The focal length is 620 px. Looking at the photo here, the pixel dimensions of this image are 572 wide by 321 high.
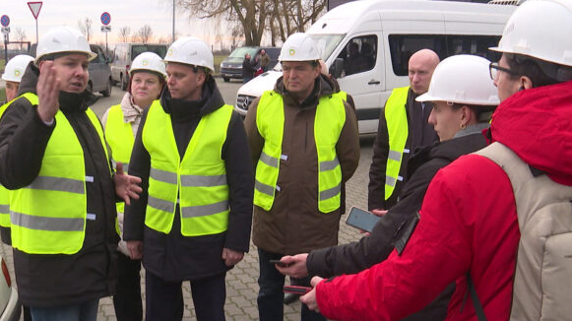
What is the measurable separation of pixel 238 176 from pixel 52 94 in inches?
47.8

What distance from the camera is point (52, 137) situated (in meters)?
2.67

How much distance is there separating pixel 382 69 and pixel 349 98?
754cm

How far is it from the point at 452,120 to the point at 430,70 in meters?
1.92

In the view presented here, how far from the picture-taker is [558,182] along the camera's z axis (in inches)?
58.7

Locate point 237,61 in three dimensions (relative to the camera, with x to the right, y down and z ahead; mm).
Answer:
(-2500, -5125, 32244)

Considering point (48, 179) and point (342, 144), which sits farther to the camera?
point (342, 144)

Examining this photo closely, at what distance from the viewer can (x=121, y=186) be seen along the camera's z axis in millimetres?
3042

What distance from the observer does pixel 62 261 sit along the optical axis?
2725 mm

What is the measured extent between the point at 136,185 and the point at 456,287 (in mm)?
1827

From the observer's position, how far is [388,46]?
39.9ft

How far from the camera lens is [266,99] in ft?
13.2

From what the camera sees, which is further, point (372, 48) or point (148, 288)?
point (372, 48)

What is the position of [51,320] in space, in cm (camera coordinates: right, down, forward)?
(-104, 71, 274)

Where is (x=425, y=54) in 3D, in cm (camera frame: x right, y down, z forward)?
(94, -71, 419)

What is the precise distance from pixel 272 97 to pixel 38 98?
185 cm

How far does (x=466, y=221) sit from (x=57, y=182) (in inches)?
72.6

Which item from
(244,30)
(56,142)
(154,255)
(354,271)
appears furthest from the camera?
(244,30)

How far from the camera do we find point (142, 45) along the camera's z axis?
26022mm

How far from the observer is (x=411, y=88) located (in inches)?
166

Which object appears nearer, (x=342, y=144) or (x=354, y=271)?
(x=354, y=271)

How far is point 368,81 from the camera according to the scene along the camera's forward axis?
12.0 m

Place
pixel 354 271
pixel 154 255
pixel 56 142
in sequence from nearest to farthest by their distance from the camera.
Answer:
1. pixel 354 271
2. pixel 56 142
3. pixel 154 255
